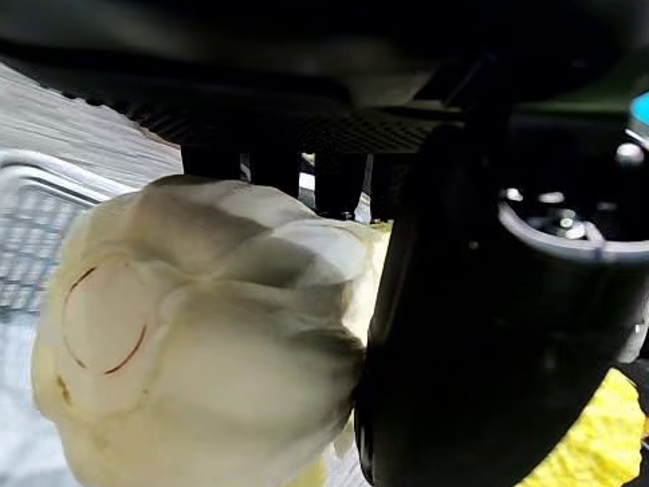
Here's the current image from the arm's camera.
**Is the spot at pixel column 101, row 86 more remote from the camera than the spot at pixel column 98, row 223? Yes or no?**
No.

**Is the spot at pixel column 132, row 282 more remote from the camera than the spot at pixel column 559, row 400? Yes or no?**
Yes.

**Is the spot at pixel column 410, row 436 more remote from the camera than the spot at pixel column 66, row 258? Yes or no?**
No.

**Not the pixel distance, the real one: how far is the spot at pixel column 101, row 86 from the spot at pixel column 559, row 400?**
About 0.088 metres.

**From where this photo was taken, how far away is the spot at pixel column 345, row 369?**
About 0.088 metres.

